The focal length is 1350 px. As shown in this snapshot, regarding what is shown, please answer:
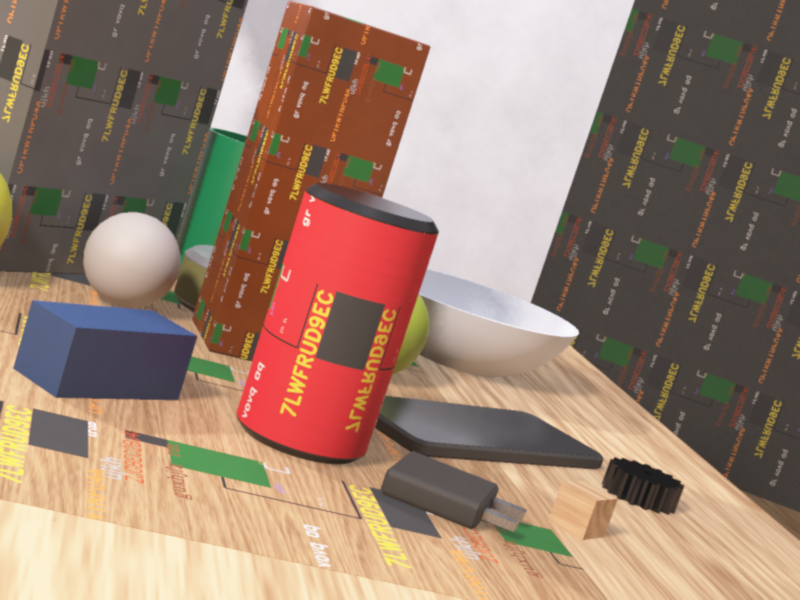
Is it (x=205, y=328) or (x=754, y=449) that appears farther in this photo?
(x=754, y=449)

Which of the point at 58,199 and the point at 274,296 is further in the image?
the point at 58,199

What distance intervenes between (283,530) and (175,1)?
1.391 ft

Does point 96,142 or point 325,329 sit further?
point 96,142

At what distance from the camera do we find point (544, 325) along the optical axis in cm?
100.8

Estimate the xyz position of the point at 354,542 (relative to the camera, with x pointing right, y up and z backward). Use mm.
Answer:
(-18, -98, -546)

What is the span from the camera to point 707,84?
3.749m

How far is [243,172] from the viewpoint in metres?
0.797

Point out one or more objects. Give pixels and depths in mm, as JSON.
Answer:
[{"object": "plug", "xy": [448, 492], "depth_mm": 609}, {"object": "cube", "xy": [583, 510], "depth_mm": 648}]

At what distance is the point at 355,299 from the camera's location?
2.014 feet

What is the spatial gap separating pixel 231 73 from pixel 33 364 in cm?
69.2

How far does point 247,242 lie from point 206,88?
0.588 ft

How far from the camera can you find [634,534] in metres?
0.686

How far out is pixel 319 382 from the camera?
62.0 centimetres

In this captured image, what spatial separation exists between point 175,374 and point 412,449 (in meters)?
0.131

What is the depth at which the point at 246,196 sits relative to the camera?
0.775 m

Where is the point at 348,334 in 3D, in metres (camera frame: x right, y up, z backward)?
(-0.023, -0.016, -0.617)

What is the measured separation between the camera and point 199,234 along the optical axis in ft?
3.056
